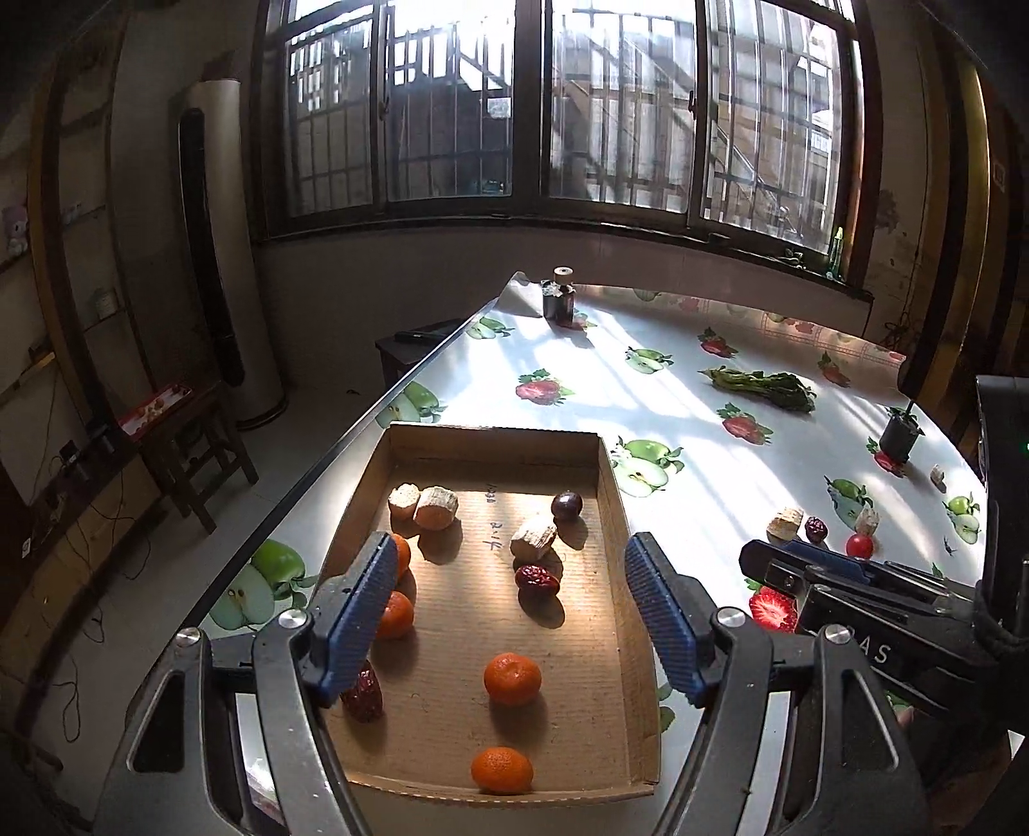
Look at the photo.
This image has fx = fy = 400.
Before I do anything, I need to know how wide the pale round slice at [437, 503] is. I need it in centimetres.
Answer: 3.1 cm.
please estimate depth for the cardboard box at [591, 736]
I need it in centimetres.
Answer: 18.1 cm.
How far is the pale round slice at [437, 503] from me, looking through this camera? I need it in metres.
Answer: 0.295 m.
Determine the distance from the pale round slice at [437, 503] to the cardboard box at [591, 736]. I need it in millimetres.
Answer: 199 mm.
